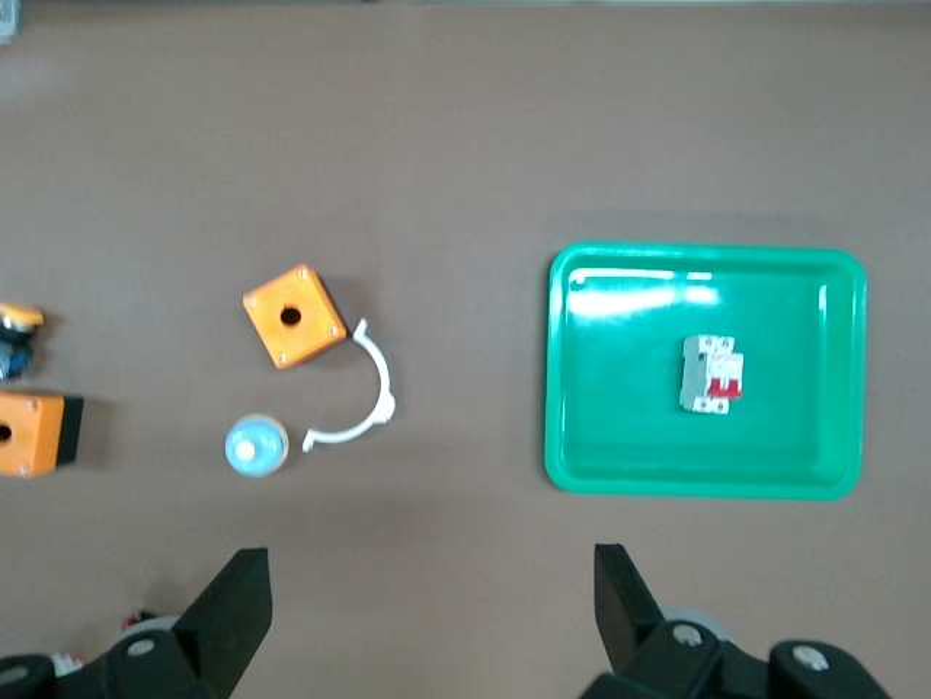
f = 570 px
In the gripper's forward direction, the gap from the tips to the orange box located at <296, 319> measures 41 centimeters.
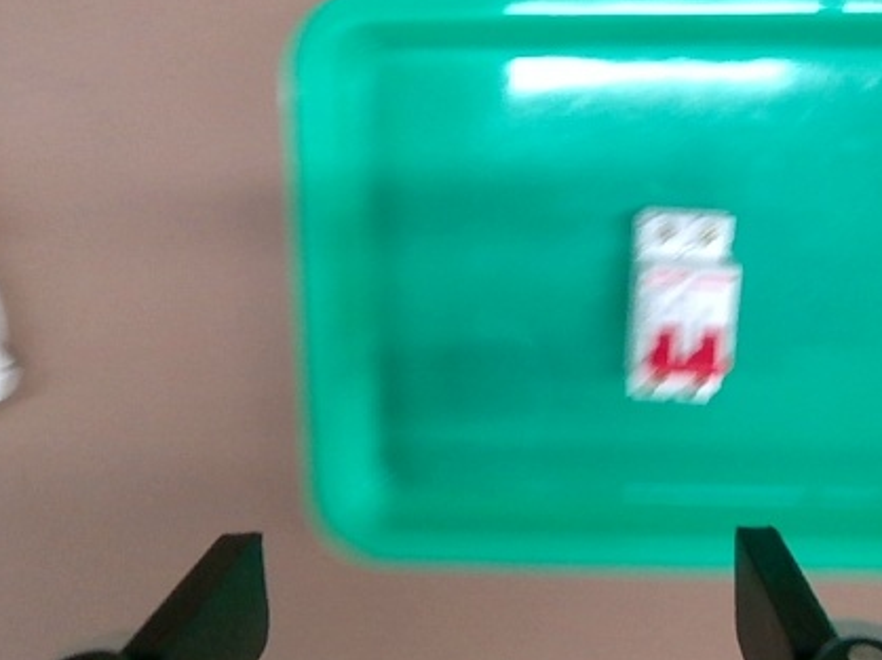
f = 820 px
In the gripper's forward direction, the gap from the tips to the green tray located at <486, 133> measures 23 centimeters.
